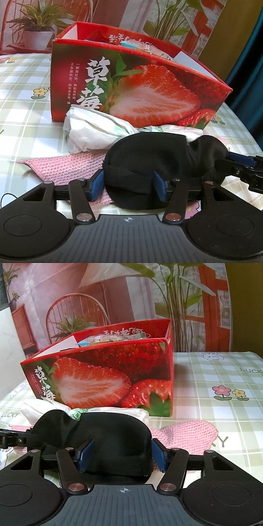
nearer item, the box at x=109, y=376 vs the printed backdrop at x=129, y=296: The box
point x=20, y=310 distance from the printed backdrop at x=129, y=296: 75.8 cm
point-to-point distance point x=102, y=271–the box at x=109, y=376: 57.1 cm
